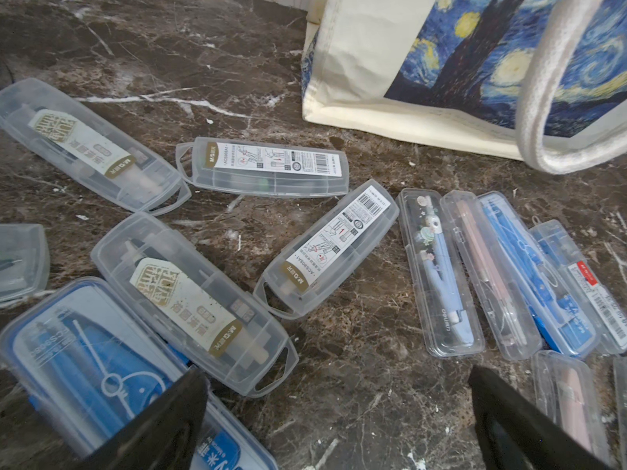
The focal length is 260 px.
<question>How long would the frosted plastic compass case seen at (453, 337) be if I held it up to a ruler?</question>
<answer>136 millimetres</answer>
